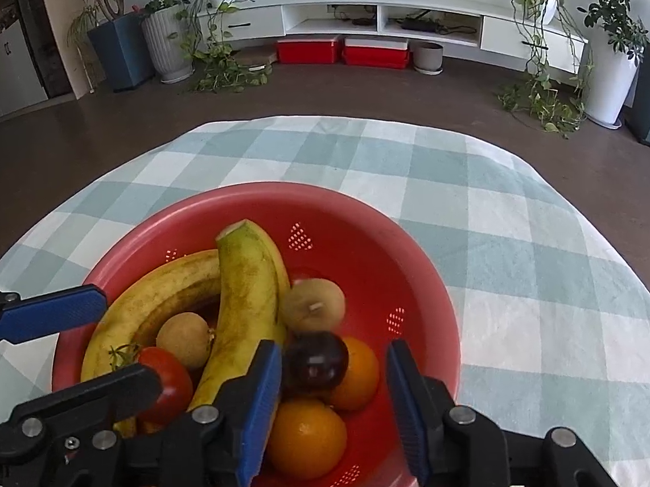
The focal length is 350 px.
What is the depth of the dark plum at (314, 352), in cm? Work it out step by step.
True size ≈ 2.4 cm
Opposite edges: (314, 332), (316, 391)
Size in pixels = √((316 - 314)² + (391 - 332)²) = 59 px
Distance = focal length · true size / size in pixels = 350 · 2.4 / 59 = 14.2 cm
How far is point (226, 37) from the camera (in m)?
1.548
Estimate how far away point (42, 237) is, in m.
0.263
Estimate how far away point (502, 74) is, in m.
1.593
